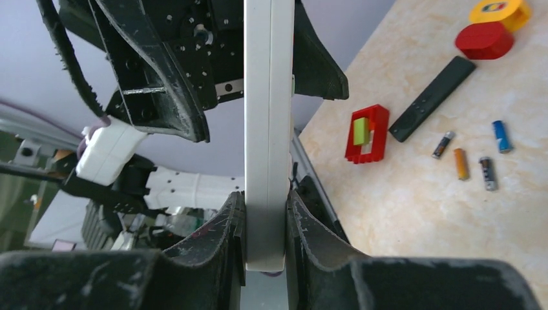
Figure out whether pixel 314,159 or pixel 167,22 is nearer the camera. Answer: Pixel 167,22
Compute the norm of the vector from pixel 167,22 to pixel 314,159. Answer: Approx. 0.521 metres
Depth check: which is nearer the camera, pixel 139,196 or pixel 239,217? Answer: Pixel 239,217
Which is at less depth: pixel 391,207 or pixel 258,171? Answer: Pixel 258,171
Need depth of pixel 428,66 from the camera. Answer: Approx. 0.474 metres
